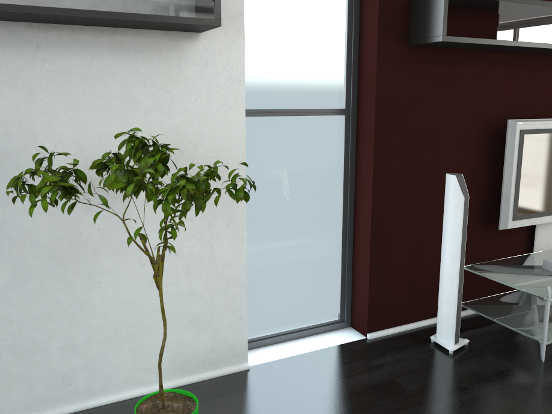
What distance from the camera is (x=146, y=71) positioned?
8.96ft

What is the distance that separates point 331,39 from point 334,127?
1.83 ft

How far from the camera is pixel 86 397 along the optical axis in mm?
2912

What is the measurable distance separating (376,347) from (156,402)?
1646 millimetres

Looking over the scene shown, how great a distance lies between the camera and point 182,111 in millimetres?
2851

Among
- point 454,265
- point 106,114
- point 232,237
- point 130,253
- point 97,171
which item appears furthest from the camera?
point 454,265

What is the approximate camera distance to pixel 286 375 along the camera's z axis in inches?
127

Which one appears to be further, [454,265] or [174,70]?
[454,265]

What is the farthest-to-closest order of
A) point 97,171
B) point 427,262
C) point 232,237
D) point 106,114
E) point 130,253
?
point 427,262 → point 232,237 → point 130,253 → point 106,114 → point 97,171

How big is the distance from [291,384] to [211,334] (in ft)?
1.79

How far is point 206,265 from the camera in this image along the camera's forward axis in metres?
3.08

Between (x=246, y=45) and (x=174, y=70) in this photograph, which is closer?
(x=174, y=70)

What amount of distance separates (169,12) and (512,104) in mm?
2714

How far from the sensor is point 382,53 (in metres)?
3.34

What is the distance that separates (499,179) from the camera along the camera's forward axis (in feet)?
13.2

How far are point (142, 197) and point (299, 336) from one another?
1.54 metres

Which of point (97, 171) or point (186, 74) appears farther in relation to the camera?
point (186, 74)

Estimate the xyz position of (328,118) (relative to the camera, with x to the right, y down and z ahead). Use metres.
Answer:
(0.34, -0.59, 3.50)

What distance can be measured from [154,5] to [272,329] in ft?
7.17

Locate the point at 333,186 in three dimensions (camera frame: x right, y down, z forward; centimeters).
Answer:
(39, -14, 362)

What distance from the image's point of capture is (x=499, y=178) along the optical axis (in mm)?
4020

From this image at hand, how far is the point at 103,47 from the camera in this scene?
8.60 feet

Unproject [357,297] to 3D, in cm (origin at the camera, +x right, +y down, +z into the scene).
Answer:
(58, 64, 378)
